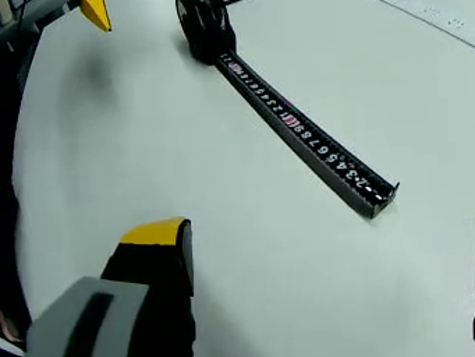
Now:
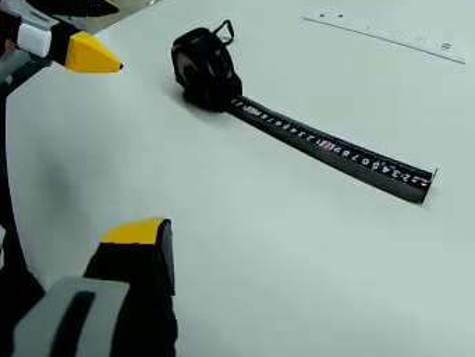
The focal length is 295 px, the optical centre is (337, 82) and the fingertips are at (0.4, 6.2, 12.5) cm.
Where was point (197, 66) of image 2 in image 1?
[188, 15]
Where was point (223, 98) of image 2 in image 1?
[213, 51]
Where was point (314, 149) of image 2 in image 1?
[276, 123]
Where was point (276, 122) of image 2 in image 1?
[253, 84]
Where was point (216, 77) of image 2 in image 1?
[206, 28]
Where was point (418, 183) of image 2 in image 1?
[372, 194]
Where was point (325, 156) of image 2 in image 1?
[284, 133]
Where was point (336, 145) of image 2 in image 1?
[300, 123]
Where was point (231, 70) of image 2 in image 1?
[226, 23]
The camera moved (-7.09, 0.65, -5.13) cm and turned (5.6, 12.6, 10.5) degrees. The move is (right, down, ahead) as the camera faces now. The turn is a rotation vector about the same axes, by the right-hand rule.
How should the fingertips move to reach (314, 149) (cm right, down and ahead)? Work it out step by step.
Same point in image 1: (276, 123)
Lens distortion: small
With the camera's turn undone = (276, 123) rotated by (-5.6, -12.6, -10.5) degrees = (215, 175)
Shift in x = 215 − 314 = -99 px
Pixels from centre = 215 − 337 = -122 px
Depth = (focal length × move right − pixels from centre × move ahead) / shift = (295 × (-7.09) − (-122) × (-5.13)) / (-99) = (-2091.55 − 625.86) / (-99) = -2717.41 / (-99) = 27.4 cm
Right of the camera ≈ -2.2 cm
Down from the camera ≈ 6.4 cm
Offset = (right, down, depth) − fingertips = (-2.2, 6.4, 27.4) − (0.4, 6.2, 12.5) = (-2.6, 0.2, 14.9) cm
Between the fingers? no
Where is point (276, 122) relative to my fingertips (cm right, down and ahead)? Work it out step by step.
Same point in image 1: (253, 84)
Lens distortion: small
With the camera's turn undone = (253, 84) rotated by (-5.6, -12.6, -10.5) degrees = (181, 138)
Shift in x = 181 − 276 = -95 px
Pixels from centre = 181 − 337 = -156 px
Depth = (focal length × move right − pixels from centre × move ahead) / shift = (295 × (-7.09) − (-156) × (-5.13)) / (-95) = (-2091.55 − 800.28) / (-95) = -2891.83 / (-95) = 30.4 cm
Right of the camera = (x − centre x) × depth / focal length = (276 − 337) × 30.4 / 295 = -6.3 cm
Down from the camera = (y − centre y) × depth / focal length = (122 − 82) × 30.4 / 295 = 4.1 cm
Offset = (right, down, depth) − fingertips = (-6.3, 4.1, 30.4) − (0.4, 6.2, 12.5) = (-6.7, -2.1, 17.9) cm
Between the fingers? no
